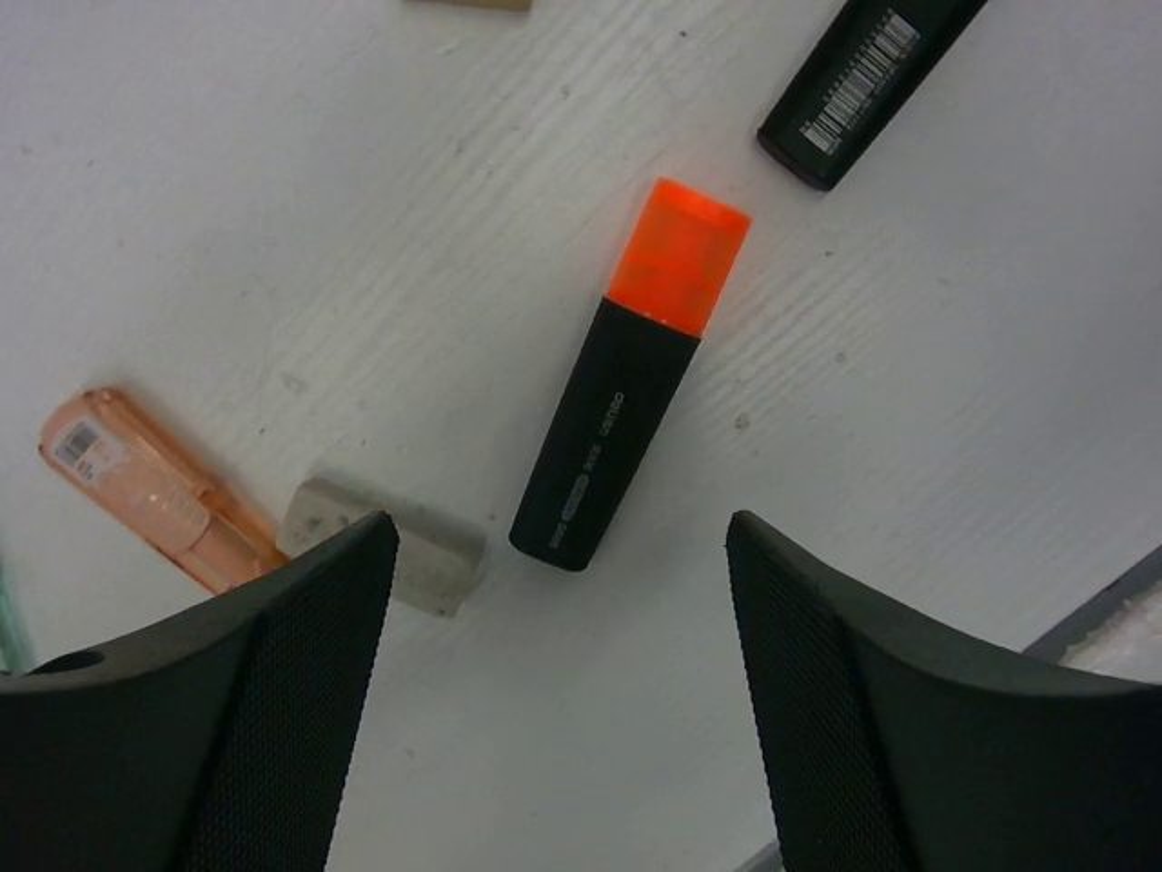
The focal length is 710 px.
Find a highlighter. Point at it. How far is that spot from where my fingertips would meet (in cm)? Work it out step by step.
Where the fingertips would meet: at (553, 558), depth: about 14.8 cm
Highlighter: at (679, 255), depth: about 17.2 cm
Ahead = object depth - fingertip depth = 17.2 - 14.8 = 2.4 cm
Right of the fingertips: about 2.9 cm
Down from the fingertips: about -7.0 cm
Straight-line distance = sqrt(ahead^2 + right^2 + down^2) = sqrt(2.4^2 + 2.9^2 + (-7.0)^2) = 7.9 cm
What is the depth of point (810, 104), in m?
0.167
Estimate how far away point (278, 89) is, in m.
0.177
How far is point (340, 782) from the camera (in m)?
0.115
